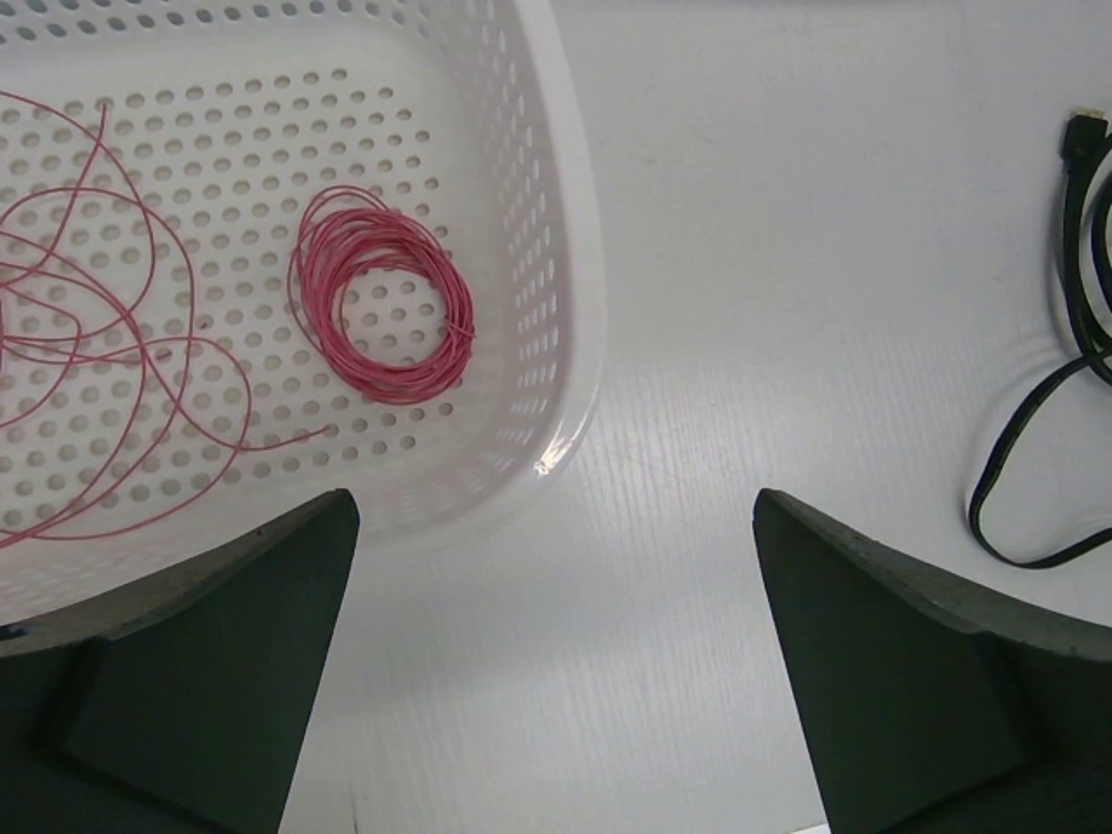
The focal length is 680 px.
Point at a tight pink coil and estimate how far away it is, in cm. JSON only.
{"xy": [353, 235], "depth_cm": 27.9}
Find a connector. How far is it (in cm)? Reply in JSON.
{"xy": [1079, 139], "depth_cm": 32.8}
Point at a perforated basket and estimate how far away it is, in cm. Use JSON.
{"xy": [438, 103], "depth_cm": 29.1}
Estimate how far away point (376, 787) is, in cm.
27.7
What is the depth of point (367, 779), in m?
0.277
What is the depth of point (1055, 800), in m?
0.063
